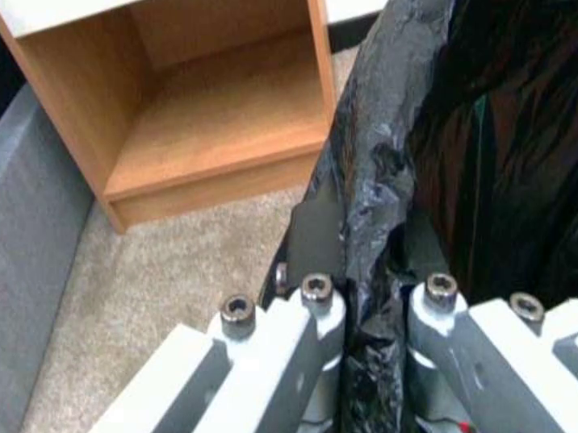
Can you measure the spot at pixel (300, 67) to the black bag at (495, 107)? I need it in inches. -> 22.5 in
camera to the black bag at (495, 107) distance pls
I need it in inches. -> 7.1 in
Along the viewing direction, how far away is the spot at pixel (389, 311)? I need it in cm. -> 8.9 cm
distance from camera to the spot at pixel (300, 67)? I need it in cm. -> 71.9 cm
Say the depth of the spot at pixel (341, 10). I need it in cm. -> 80.3 cm
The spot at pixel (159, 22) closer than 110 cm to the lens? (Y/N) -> Y
